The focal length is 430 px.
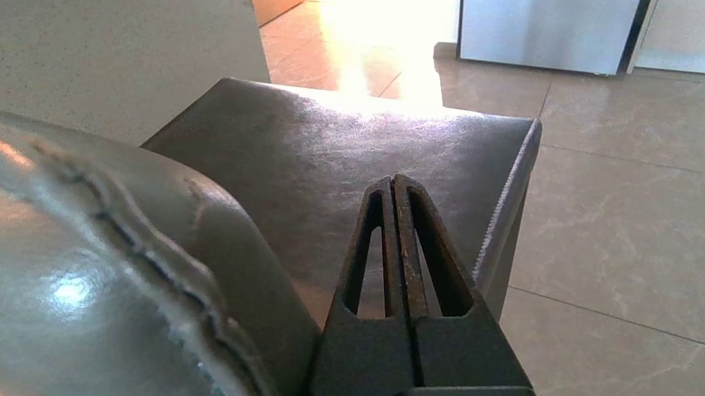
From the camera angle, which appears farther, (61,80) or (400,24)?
(400,24)

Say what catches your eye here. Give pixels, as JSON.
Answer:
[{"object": "square dark seat", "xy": [357, 165]}]

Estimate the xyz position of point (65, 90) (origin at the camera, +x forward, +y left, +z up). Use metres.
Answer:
(0.554, 0.372, 0.140)

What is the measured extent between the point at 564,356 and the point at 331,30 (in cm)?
211.2

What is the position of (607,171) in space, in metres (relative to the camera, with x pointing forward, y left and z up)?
(1.284, -0.782, 0.081)

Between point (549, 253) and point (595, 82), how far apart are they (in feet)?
3.424

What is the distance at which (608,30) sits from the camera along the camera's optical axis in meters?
1.503

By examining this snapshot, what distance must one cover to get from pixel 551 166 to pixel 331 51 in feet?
4.283

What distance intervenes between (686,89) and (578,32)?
0.511 m

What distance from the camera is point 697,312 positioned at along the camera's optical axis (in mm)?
887

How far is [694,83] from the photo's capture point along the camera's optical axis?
165.5 cm

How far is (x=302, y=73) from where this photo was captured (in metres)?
2.004

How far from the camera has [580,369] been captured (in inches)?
32.09

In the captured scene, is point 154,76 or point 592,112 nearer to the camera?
point 154,76

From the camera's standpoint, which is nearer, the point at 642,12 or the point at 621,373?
the point at 621,373

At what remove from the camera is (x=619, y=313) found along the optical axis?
901 millimetres

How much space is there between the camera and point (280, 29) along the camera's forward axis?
2.535 meters

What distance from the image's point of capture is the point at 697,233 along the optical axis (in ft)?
3.473
